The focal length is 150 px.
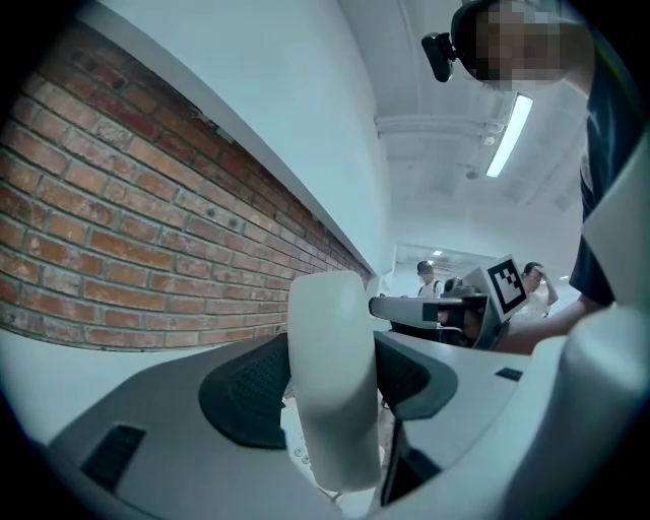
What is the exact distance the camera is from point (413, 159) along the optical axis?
187.6 centimetres

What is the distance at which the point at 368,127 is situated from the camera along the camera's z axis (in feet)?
3.614

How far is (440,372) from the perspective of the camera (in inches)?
1.54

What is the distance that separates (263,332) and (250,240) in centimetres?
44.1

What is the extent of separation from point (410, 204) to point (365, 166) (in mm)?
2100

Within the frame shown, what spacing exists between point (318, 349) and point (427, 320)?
0.411ft

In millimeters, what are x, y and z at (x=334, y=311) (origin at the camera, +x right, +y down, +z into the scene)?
(4, 29, 80)

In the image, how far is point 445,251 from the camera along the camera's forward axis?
233.6cm

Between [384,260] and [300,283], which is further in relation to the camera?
[384,260]

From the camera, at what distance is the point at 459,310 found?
0.128m

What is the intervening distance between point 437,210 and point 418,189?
0.534 meters

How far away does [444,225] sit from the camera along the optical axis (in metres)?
2.355

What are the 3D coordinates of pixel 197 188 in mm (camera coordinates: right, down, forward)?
(-373, -202, 342)

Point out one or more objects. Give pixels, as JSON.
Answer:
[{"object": "smooth white plastic telephone handset", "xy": [327, 407]}]

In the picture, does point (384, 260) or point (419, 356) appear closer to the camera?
point (419, 356)

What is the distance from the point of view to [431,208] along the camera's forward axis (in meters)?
2.530

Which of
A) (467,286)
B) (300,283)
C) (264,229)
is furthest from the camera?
(264,229)

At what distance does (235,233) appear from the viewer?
0.484 meters
